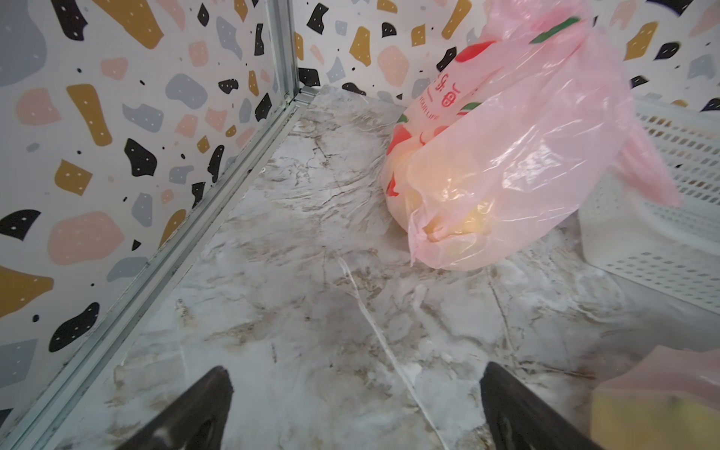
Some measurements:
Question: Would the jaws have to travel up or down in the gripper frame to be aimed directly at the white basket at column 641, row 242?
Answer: down

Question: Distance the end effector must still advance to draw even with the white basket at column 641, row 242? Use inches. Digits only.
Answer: 6.1

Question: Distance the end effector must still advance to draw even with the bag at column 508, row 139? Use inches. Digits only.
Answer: 5.6

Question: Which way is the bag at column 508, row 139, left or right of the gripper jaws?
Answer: right

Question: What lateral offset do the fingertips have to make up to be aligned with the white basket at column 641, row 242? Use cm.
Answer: right: 28.1

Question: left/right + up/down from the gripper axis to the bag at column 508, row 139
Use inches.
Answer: right: 4.6, then up: 2.4

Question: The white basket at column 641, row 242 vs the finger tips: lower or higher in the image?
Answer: higher

